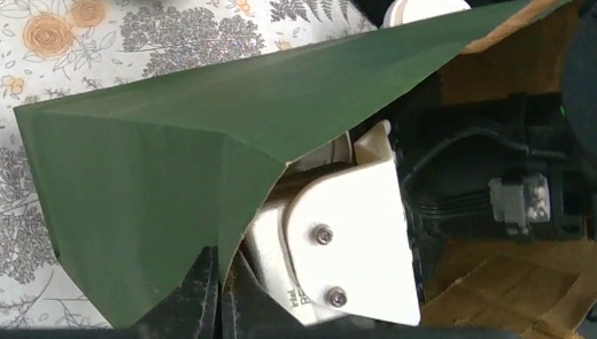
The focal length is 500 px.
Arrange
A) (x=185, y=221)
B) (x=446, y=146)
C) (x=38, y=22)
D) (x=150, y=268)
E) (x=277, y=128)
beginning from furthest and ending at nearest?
1. (x=38, y=22)
2. (x=446, y=146)
3. (x=150, y=268)
4. (x=185, y=221)
5. (x=277, y=128)

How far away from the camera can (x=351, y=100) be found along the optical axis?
0.13m

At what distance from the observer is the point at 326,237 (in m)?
0.14

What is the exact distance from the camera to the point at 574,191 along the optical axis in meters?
0.18

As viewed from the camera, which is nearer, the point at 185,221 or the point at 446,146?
the point at 185,221

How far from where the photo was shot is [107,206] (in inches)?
7.50

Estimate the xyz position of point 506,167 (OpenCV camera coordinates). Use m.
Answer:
(0.073, -0.001, 0.185)

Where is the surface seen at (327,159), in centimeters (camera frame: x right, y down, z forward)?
(0.9, -0.3, 16.3)

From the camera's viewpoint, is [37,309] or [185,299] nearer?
[185,299]

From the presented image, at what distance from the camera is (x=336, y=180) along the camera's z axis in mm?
137

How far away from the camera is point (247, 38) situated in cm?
46.5

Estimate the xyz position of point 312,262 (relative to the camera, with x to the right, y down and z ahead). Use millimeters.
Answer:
(4, 26, 137)

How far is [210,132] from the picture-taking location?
0.12 meters

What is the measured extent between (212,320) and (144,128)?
0.259ft

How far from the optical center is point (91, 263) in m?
0.23

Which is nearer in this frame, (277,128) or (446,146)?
(277,128)

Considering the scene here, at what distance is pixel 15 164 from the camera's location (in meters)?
0.36

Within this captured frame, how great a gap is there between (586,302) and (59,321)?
32.9 cm

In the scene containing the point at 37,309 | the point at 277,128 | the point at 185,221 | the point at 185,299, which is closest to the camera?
the point at 185,299

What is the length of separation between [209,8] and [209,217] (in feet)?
1.21

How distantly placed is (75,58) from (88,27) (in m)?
0.03

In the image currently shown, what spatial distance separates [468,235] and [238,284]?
122 millimetres

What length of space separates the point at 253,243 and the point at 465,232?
10.0cm
